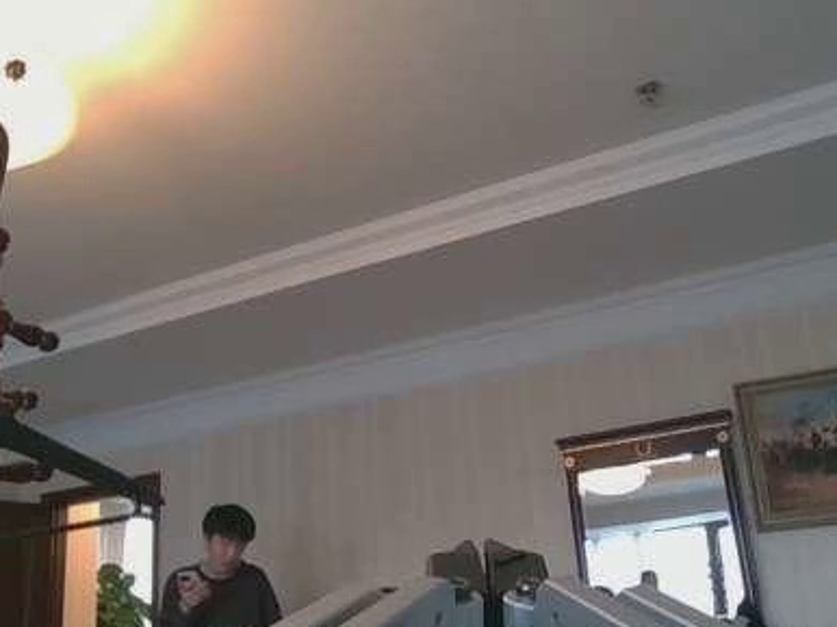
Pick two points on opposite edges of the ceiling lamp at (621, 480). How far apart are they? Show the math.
Physical size ≈ 28.6 cm
Endpoints: (580, 485), (647, 477)
Size in pixels = √((647 − 580)² + (485 − 477)²) = 67 px
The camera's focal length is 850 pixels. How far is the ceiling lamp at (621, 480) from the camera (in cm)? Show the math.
Depth = focal length × physical size ÷ size in pixels = 850 × 28.6 ÷ 67 = 362.8 cm
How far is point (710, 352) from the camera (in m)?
3.631
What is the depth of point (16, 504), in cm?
494.3
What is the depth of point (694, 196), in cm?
296.7
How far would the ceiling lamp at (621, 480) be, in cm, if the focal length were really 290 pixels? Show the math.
Depth = focal length × physical size ÷ size in pixels = 290 × 28.6 ÷ 67 = 123.8 cm
